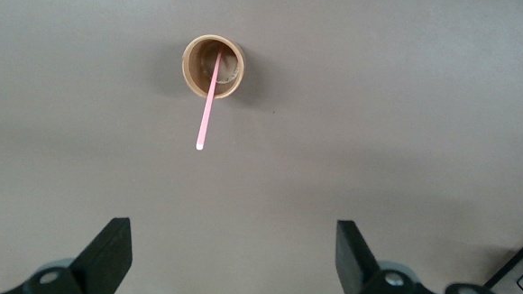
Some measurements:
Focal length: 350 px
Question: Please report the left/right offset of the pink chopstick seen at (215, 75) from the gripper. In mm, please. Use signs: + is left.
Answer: +49

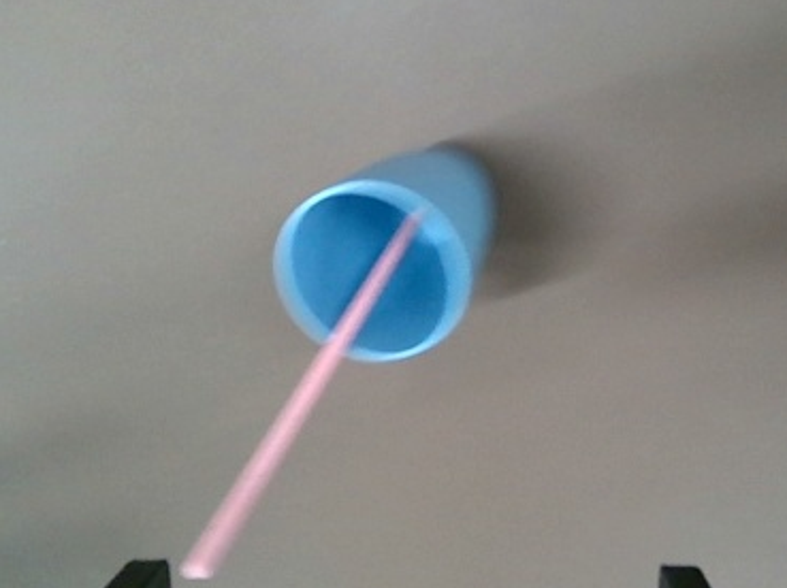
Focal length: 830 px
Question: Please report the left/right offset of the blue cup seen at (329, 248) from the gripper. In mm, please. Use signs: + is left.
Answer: +54

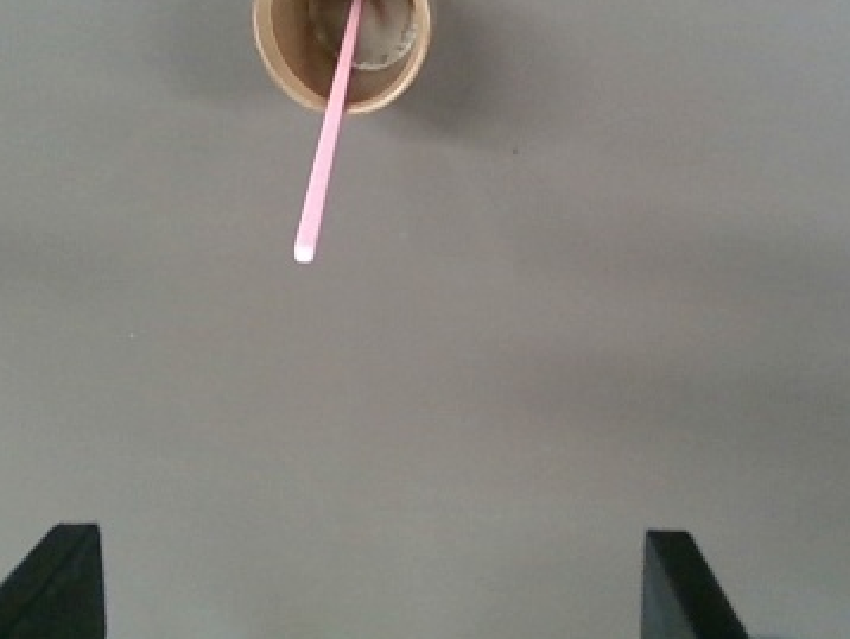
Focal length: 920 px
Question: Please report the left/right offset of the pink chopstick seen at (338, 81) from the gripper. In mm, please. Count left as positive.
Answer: +35

